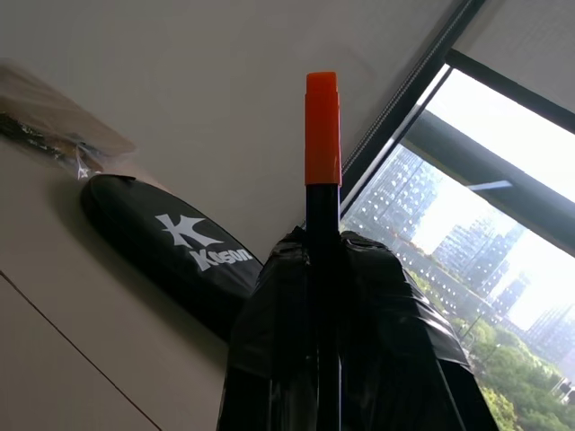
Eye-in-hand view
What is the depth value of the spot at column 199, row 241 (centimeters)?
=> Estimated at 38 cm.
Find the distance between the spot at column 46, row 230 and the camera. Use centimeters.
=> It's 30 cm away.
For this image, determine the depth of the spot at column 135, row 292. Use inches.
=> About 12 in.
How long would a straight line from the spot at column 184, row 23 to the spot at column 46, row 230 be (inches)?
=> That's roughly 26 in.
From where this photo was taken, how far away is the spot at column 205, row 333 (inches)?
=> Around 12 in.
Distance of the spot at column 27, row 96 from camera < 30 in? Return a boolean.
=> True
